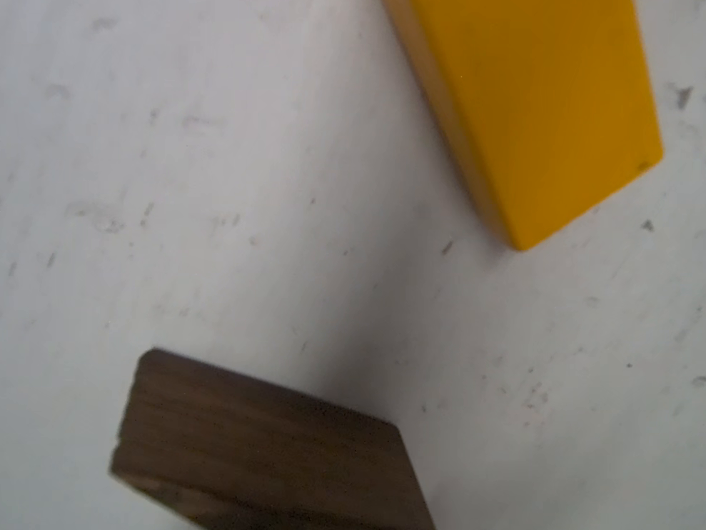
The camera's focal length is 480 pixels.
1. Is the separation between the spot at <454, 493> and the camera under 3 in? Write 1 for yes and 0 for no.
0
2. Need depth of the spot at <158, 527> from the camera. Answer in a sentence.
Its depth is about 4.4 in.
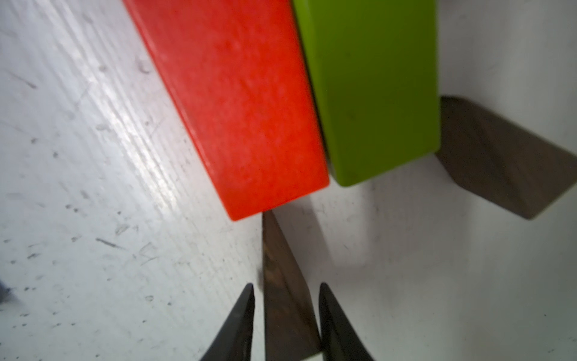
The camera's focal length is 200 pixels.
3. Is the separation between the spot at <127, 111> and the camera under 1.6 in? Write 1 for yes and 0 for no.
0
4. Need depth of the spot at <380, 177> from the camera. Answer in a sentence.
Its depth is about 3.6 in.
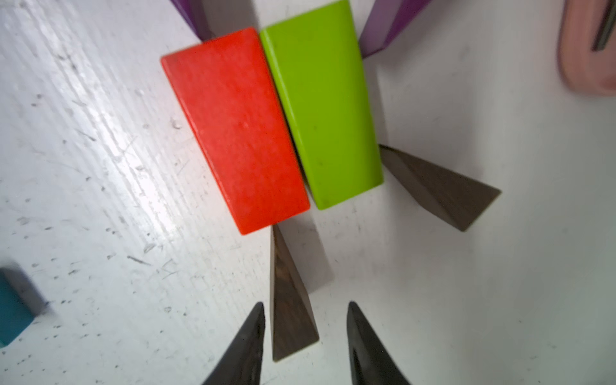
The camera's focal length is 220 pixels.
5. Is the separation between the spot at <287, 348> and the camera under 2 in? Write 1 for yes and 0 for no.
0
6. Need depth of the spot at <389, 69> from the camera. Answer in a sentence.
Its depth is about 4.1 in.
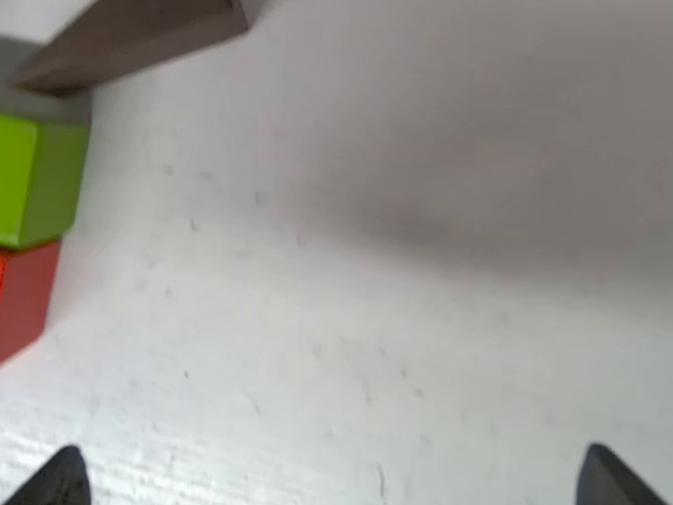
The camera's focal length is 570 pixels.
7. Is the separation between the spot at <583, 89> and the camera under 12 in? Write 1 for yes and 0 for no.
1
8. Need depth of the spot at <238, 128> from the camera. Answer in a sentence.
Its depth is about 6.5 in.
